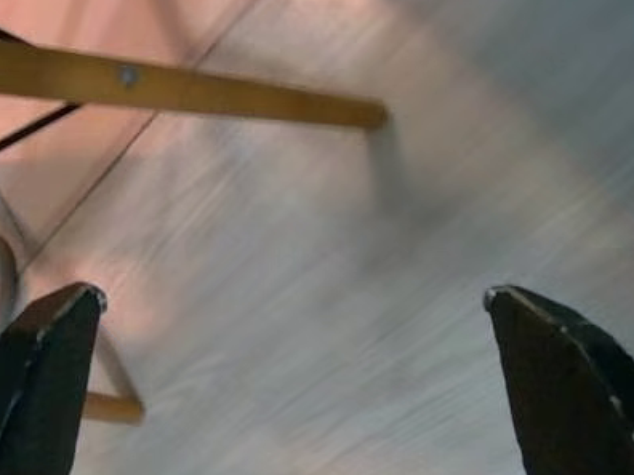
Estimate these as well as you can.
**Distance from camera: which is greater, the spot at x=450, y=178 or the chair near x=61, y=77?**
The spot at x=450, y=178 is the farther one.

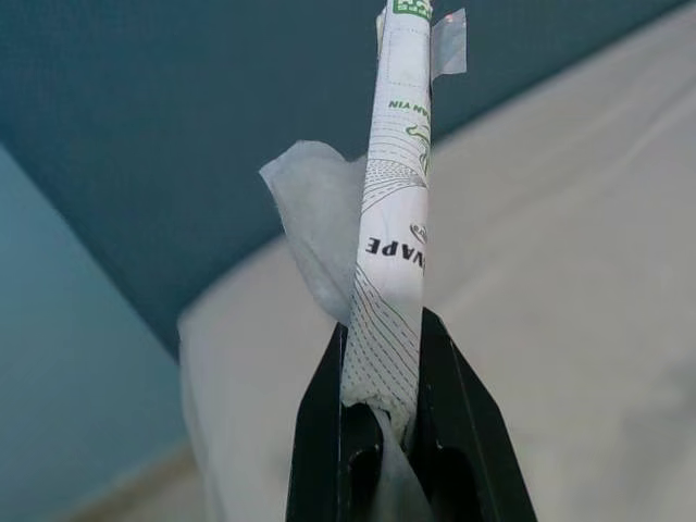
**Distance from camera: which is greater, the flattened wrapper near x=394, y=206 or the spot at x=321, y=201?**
The spot at x=321, y=201 is the farther one.

